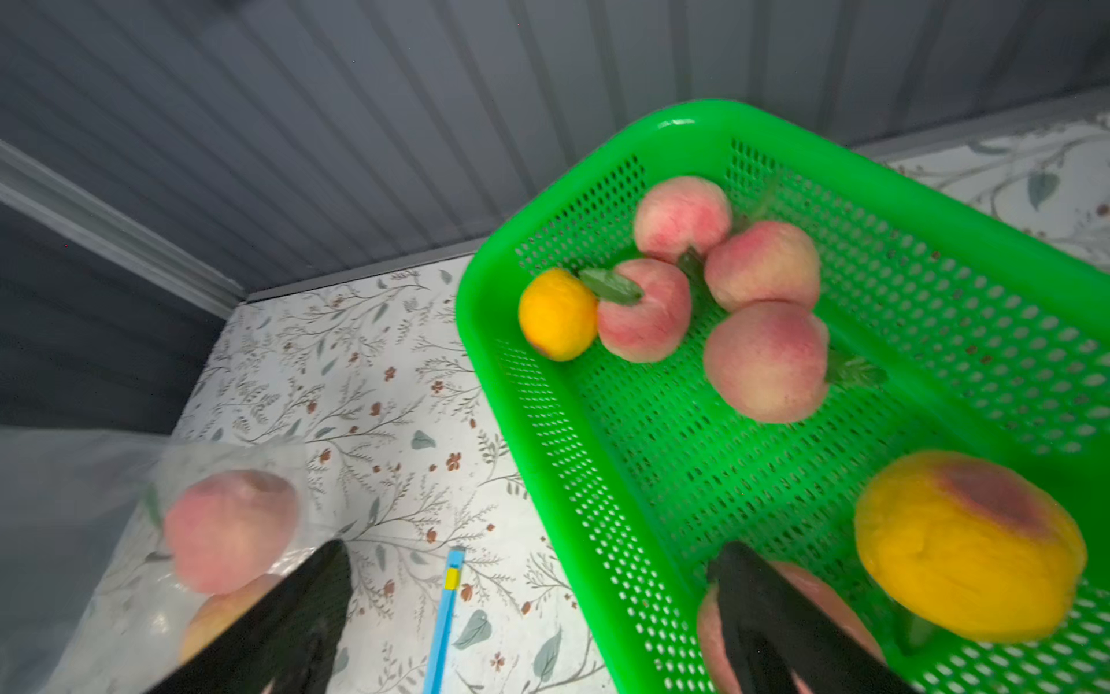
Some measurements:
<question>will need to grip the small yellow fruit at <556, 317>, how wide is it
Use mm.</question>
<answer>66</answer>
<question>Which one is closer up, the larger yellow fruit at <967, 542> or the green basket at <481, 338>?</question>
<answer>larger yellow fruit</answer>
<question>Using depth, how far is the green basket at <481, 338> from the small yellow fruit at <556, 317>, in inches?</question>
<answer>2.3</answer>
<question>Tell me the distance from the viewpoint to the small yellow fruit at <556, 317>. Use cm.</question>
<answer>29.8</answer>
